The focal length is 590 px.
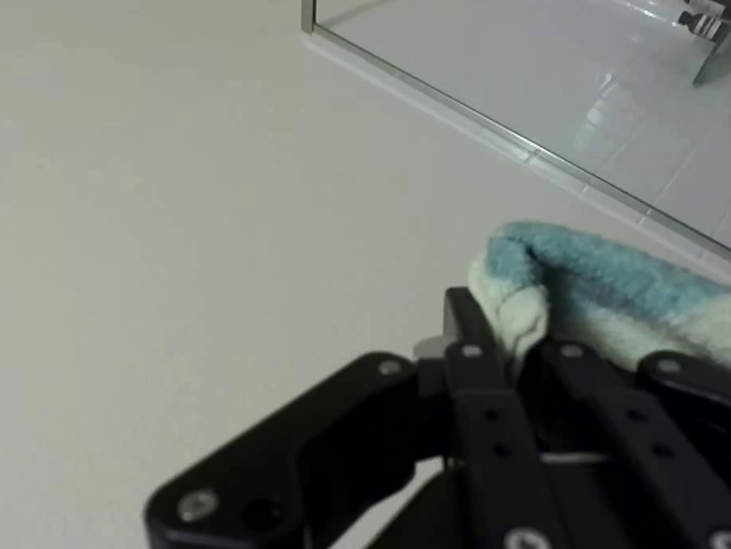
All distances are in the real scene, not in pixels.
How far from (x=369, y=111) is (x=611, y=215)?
0.470 metres

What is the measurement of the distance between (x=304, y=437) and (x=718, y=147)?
1272 mm

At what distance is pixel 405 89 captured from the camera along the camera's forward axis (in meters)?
1.147

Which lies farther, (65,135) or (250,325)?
(65,135)

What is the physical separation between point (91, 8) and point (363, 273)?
838 mm

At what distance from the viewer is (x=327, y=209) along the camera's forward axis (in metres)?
0.921

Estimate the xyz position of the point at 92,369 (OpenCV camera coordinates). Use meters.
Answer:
(-0.326, 0.114, 0.715)

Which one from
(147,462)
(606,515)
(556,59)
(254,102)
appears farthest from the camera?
(556,59)

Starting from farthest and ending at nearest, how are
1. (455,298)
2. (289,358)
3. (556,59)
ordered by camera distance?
(556,59), (289,358), (455,298)

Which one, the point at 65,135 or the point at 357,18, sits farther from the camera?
the point at 357,18

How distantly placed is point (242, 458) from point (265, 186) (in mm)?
867

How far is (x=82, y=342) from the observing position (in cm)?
73.4

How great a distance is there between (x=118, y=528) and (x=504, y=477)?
644 millimetres

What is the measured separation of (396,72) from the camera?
116.6cm

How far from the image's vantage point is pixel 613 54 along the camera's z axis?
4.317 feet

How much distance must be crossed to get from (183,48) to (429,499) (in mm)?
1217

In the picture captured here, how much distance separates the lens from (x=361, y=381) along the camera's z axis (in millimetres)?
117

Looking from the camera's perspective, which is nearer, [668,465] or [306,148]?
[668,465]

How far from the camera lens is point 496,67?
1.211 m

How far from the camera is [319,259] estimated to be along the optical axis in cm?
85.6

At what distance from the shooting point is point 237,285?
2.663ft

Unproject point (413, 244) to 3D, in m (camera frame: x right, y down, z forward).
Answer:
(0.074, -0.045, 0.894)

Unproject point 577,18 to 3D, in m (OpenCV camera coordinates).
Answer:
(0.509, -0.615, 1.393)
